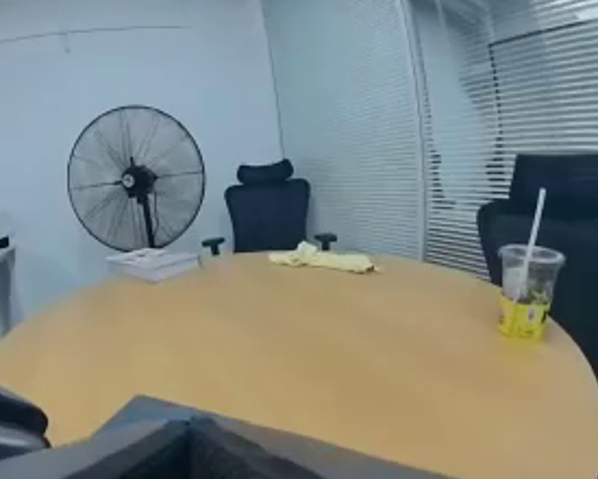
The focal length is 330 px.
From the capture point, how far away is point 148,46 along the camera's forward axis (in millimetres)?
1914

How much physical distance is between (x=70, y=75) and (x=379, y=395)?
2369 mm

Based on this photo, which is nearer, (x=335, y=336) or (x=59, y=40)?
(x=335, y=336)

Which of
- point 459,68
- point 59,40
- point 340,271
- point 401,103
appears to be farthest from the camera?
point 59,40

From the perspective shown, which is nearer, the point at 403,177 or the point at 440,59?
the point at 440,59

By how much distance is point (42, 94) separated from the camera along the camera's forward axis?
1571mm

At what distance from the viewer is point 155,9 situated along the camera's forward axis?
1.91m

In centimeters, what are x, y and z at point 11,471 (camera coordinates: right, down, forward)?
(-6.1, 5.5, 4.5)

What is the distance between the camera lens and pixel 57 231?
1723 mm

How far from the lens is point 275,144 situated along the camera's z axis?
237.1 cm

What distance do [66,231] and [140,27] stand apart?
1525 millimetres

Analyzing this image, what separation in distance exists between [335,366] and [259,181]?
1701mm

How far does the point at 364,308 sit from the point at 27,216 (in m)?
2.09

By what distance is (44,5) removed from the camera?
58.45 inches

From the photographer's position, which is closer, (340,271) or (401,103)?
(340,271)

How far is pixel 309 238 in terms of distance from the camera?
6.756 ft

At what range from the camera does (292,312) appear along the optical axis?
58.8 cm

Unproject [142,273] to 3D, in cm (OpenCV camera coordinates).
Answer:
(-39.9, 8.7, 77.3)

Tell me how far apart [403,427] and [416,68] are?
4.602ft

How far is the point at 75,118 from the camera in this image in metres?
1.71

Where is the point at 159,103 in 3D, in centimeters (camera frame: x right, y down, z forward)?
(-89.6, -94.4, 199.2)

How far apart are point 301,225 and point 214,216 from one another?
682mm

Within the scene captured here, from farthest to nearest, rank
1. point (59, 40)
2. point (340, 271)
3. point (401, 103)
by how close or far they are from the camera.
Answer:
point (59, 40) → point (401, 103) → point (340, 271)
